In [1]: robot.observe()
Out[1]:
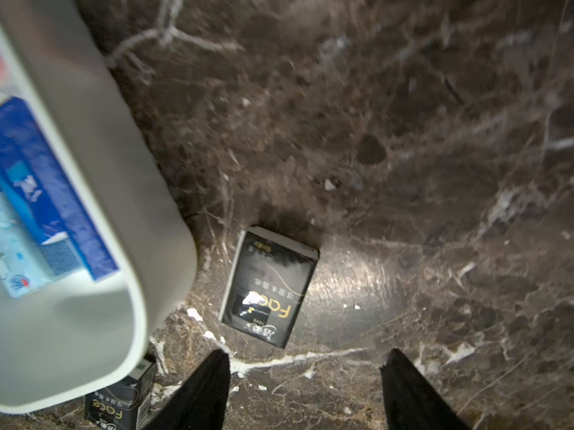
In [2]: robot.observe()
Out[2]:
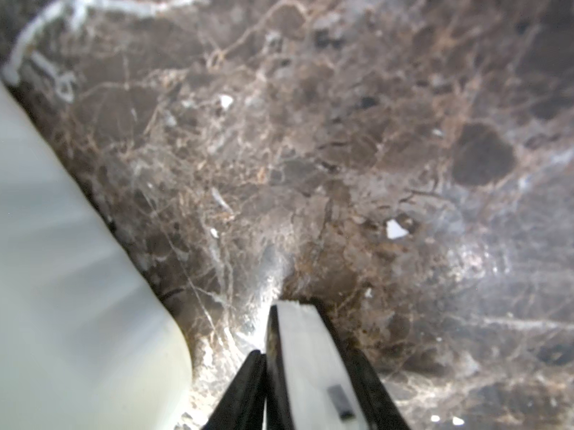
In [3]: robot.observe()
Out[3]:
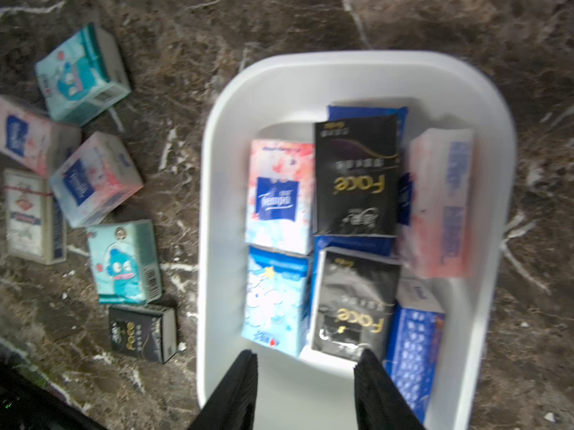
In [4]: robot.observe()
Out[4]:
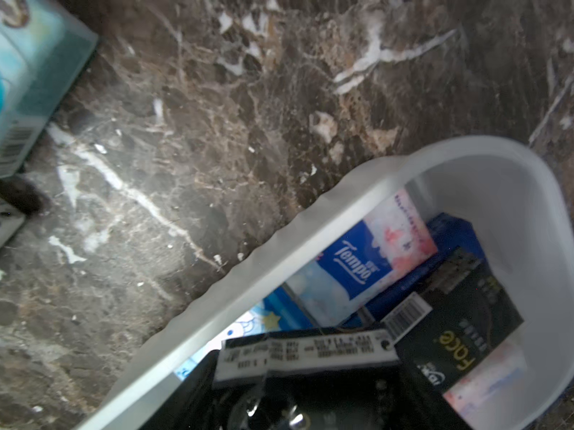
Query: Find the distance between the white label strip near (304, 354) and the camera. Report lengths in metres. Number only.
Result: 0.081
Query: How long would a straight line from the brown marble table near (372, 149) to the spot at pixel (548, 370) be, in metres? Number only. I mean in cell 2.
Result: 0.092
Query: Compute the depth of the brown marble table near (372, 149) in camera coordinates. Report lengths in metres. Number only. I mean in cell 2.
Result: 0.073
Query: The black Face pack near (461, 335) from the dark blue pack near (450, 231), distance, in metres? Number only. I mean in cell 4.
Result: 0.051
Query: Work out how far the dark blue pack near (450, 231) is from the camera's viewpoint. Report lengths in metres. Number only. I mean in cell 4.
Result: 0.130
